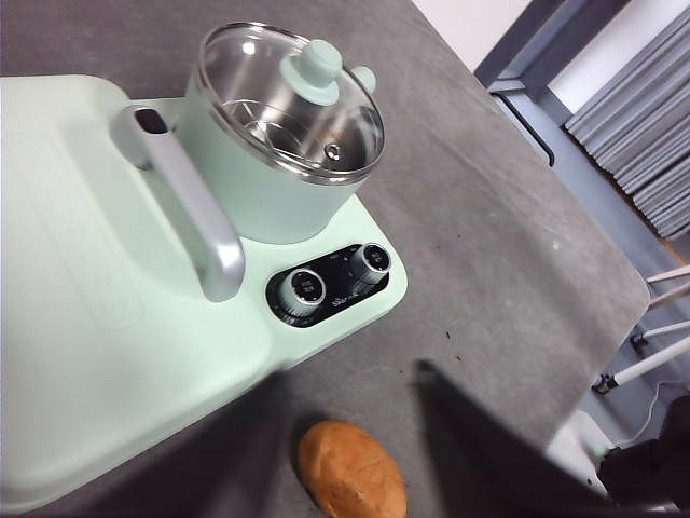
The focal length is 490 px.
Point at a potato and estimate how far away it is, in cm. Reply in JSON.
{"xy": [353, 471], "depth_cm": 34.5}
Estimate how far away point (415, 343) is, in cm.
50.5
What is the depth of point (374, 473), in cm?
34.8
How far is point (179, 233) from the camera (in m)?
0.323
